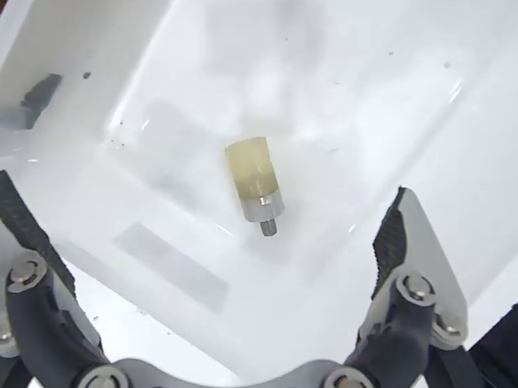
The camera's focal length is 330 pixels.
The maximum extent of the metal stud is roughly 6.1 cm.
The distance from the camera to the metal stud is 18.4 cm.
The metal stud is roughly 2.4 cm across.
